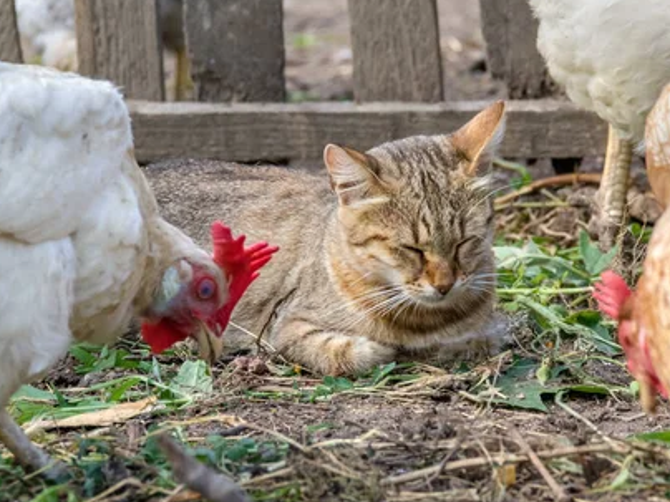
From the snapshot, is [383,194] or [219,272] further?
[383,194]

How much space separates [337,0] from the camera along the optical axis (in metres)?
10.3

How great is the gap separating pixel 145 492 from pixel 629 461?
119cm

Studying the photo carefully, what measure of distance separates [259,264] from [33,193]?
1.18 m

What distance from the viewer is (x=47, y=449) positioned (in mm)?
3634

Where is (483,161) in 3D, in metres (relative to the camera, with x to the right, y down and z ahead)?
(0.50, -0.30, 4.53)

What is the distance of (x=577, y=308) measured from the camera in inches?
192

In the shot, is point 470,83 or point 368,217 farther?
point 470,83

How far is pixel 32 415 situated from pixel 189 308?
0.69m

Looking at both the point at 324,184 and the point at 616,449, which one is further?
the point at 324,184

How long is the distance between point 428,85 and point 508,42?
404mm

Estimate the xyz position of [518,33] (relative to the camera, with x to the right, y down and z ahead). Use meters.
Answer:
(0.78, -0.92, 5.74)

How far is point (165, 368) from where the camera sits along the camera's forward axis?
450 centimetres

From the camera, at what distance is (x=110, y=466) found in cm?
334

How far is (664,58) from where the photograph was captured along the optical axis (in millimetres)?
4721

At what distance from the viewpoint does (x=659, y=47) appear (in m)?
4.70

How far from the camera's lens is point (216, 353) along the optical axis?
3.81 metres

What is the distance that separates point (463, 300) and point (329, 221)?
0.62 meters

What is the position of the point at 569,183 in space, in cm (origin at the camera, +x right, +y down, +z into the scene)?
(103, -30, 589)

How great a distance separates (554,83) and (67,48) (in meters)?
2.52

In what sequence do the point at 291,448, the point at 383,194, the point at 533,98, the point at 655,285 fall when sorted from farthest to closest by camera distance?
the point at 533,98, the point at 383,194, the point at 291,448, the point at 655,285

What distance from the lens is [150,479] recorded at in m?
3.32

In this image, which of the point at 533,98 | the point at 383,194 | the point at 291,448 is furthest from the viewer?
the point at 533,98
